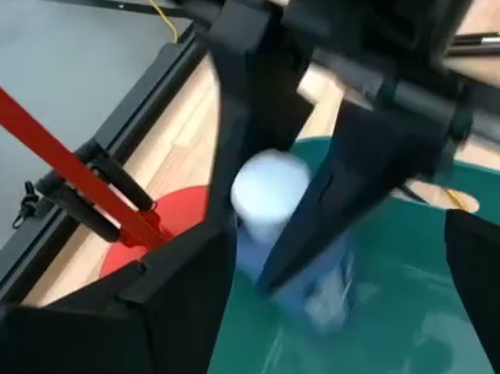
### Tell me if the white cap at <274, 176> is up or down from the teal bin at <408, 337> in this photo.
up

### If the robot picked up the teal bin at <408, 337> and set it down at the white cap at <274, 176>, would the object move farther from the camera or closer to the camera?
closer

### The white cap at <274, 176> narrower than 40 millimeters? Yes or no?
yes

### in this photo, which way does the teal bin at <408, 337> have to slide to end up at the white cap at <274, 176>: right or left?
left

